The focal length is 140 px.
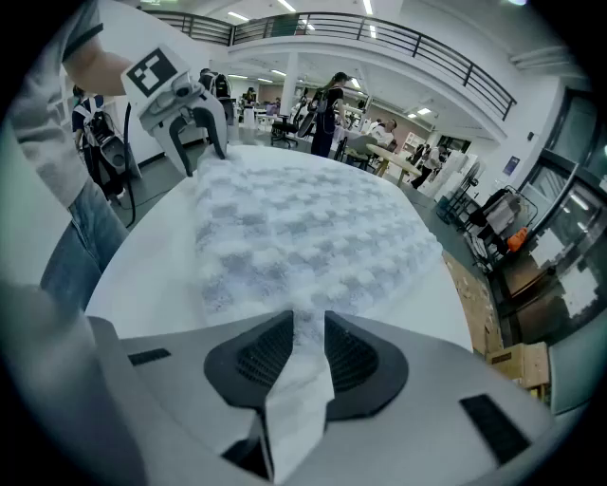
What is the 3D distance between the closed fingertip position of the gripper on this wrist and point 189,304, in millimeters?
114

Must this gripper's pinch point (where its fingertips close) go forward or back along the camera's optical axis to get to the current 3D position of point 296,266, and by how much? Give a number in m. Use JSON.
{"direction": "forward", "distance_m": 0.053}

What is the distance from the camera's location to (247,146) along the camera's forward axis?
40.4cm

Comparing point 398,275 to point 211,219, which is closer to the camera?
point 211,219

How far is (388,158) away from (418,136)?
5.176 metres

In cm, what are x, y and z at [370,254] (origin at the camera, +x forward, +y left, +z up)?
(19.5, -9.3, -2.1)

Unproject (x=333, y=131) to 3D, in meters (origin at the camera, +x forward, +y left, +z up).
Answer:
(1.908, -0.429, 1.705)

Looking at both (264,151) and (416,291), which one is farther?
(264,151)

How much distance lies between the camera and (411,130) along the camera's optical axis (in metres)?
3.625

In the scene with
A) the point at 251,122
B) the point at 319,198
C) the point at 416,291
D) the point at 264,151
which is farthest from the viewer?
the point at 251,122

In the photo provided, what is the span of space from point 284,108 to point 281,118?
2.262 feet

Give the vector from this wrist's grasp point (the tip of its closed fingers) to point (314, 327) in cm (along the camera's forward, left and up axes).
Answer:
(1.8, -1.5, -3.0)

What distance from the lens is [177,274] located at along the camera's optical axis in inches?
5.11

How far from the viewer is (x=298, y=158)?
37.6cm

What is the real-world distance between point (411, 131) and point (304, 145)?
399.2cm

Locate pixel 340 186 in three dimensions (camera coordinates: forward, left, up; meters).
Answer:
(0.304, -0.076, 0.120)

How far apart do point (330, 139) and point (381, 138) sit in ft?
4.851

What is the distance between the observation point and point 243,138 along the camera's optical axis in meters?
3.114

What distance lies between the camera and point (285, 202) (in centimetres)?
22.6

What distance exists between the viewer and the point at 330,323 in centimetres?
9.0

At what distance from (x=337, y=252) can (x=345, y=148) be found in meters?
2.463

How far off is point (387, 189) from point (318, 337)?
0.424 meters

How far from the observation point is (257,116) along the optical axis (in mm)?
3566

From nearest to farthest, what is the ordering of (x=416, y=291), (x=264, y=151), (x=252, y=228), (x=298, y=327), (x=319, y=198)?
(x=298, y=327), (x=252, y=228), (x=416, y=291), (x=319, y=198), (x=264, y=151)

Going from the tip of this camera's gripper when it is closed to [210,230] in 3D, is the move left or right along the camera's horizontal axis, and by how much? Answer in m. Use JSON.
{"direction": "left", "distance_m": 0.091}

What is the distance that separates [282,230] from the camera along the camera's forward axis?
0.188m

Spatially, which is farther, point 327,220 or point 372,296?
point 327,220
